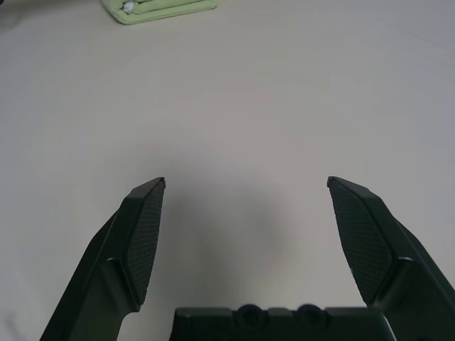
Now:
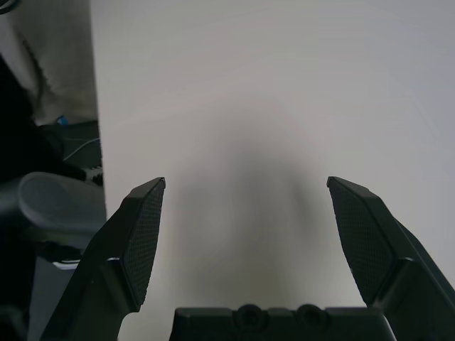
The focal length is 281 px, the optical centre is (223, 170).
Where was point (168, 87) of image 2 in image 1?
[26, 155]
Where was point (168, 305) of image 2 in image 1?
out of view
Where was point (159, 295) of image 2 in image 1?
out of view
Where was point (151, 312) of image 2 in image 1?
out of view
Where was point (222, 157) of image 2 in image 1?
[93, 219]
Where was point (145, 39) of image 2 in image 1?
out of view
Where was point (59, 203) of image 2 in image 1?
out of view
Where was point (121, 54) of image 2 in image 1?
out of view
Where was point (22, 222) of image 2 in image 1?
out of view
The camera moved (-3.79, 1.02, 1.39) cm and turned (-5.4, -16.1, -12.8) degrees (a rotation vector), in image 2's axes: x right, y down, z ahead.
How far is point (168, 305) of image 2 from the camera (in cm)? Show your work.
Match in image 1: out of view, so can't triangulate
Estimated depth ~ 16.2 cm
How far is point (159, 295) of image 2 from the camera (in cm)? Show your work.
Match in image 1: out of view, so can't triangulate
Estimated depth ~ 16.5 cm
